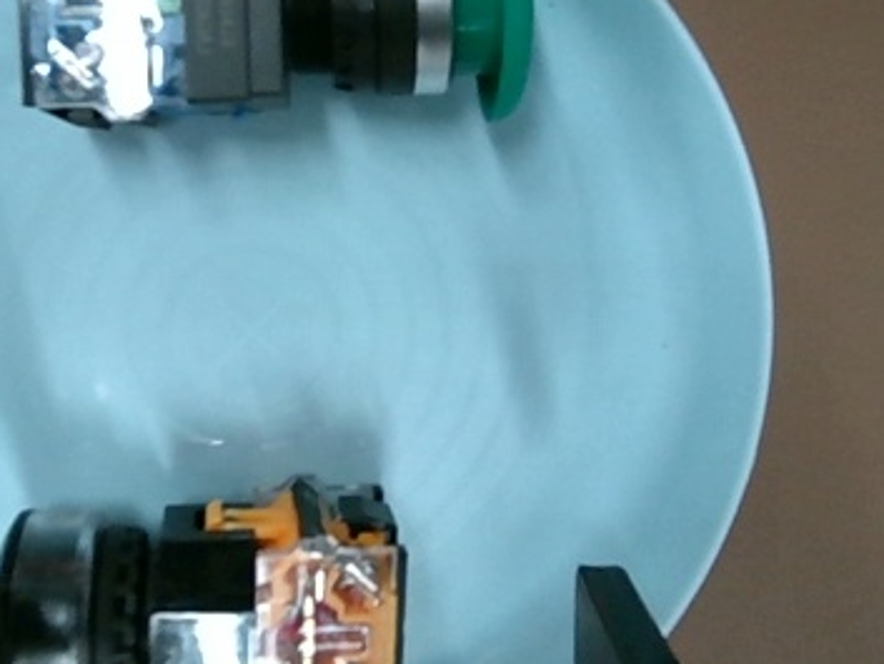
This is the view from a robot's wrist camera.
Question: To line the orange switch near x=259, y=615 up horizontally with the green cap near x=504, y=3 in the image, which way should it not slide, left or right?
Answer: left

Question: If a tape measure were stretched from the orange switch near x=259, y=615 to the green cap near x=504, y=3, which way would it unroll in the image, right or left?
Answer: right

